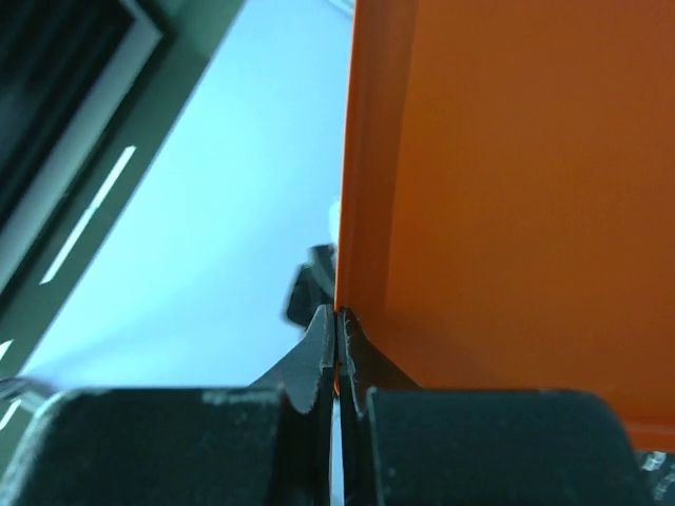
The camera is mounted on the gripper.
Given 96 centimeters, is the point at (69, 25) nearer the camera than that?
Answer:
no
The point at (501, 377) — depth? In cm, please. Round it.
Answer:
The camera is 16 centimeters from the point at (501, 377).
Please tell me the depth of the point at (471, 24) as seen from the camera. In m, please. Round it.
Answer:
0.16 meters or so.
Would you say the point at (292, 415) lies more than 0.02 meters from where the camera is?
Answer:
yes
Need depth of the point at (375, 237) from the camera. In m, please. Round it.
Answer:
About 0.16 meters from the camera.
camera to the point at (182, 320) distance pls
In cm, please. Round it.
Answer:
87 centimeters or so.
